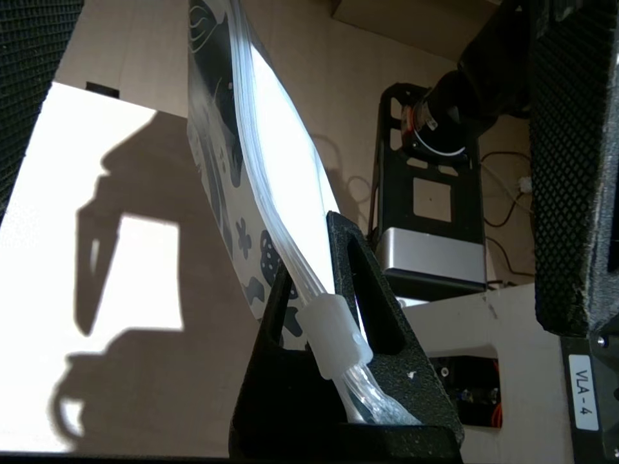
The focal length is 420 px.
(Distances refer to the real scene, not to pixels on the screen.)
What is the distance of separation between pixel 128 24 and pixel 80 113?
111.8 centimetres

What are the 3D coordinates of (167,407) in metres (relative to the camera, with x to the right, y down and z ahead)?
(-0.086, 0.106, 0.245)

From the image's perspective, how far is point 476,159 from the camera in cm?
58.7

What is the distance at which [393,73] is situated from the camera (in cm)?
149.1

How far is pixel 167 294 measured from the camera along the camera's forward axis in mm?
264

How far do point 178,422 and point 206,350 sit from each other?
0.04 meters

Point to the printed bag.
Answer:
(261, 161)

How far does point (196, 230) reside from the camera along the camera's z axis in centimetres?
28.4

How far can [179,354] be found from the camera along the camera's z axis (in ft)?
0.84

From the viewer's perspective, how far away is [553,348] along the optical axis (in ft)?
0.86

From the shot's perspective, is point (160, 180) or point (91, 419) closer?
point (91, 419)

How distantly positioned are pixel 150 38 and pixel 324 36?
57.7cm

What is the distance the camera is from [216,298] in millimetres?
276

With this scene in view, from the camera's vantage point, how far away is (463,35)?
4.660ft

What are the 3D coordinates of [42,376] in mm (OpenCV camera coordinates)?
(-151, 82, 225)

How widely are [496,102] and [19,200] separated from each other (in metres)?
0.44

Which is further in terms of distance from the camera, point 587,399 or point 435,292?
point 435,292

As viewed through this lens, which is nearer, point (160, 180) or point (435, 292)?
point (160, 180)
